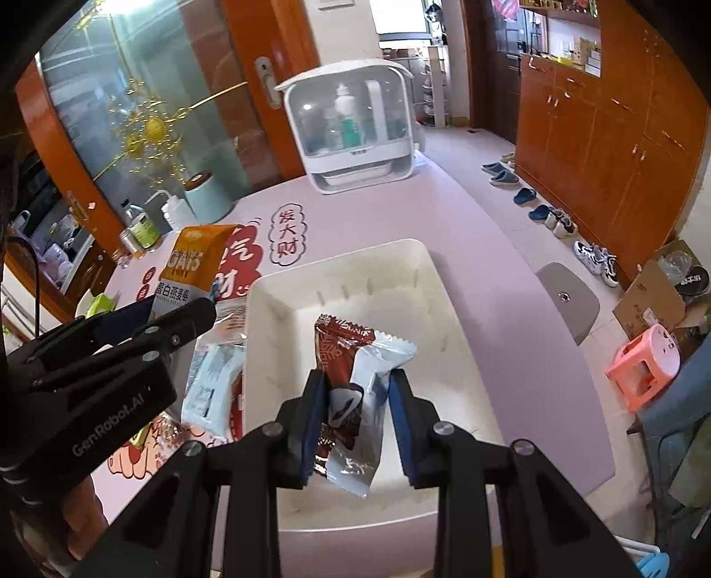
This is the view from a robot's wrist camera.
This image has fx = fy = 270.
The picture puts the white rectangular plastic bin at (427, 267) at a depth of 34.4 cm.
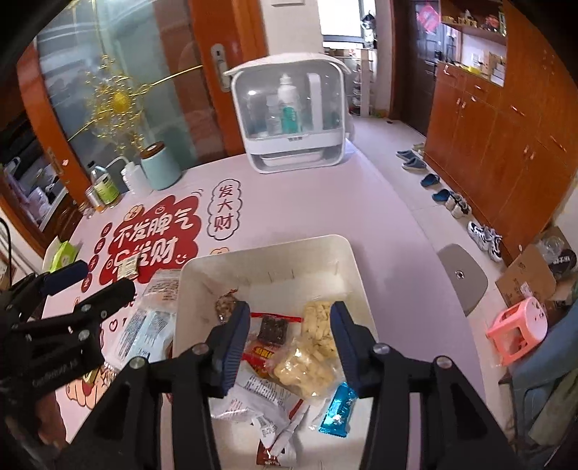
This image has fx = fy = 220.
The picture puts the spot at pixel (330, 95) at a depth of 40.5 cm.
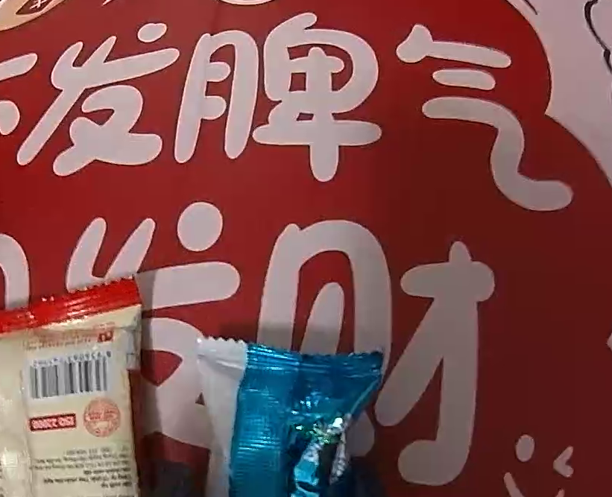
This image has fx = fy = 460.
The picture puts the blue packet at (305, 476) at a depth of 10.0 cm.
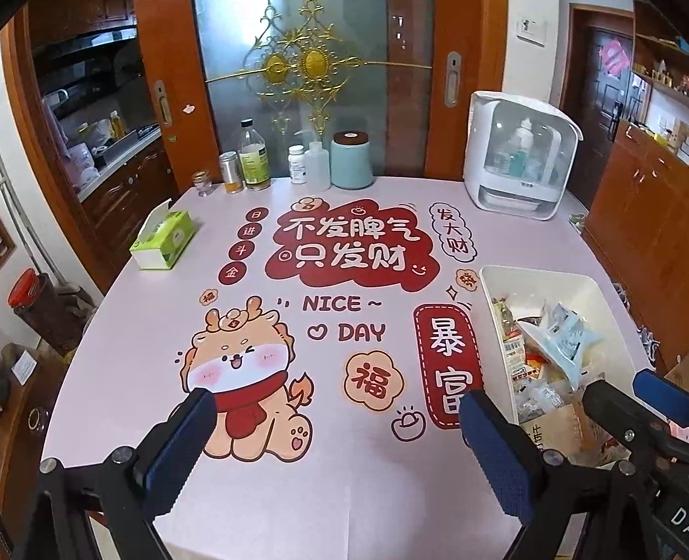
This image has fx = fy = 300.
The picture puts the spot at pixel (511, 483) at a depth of 6.2 cm.
